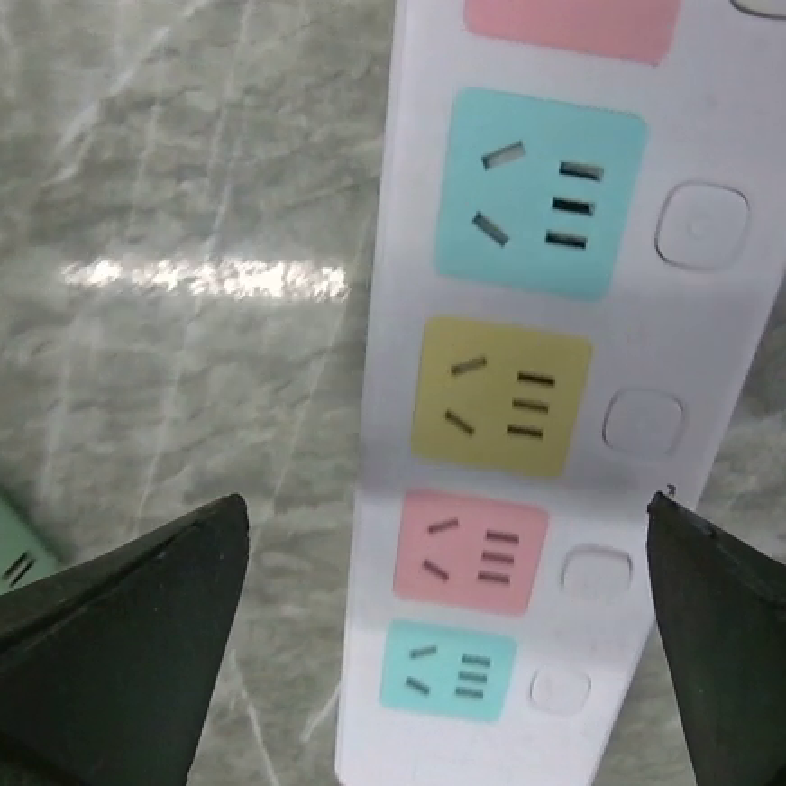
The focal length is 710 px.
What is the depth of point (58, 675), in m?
0.083
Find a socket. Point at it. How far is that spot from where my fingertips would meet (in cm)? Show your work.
Where the fingertips would meet: at (442, 517), depth ≈ 14.9 cm
Socket: at (539, 175), depth ≈ 12.6 cm
Forward = object depth - fingertip depth = 12.6 - 14.9 = -2.3 cm
Right of the fingertips ≈ 1.8 cm
Down from the fingertips ≈ -6.4 cm
Distance = √(forward² + right² + down²) = √((-2.3)² + 1.8² + (-6.4)²) = 7.0 cm
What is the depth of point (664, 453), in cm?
15.2
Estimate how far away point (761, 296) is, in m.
0.134
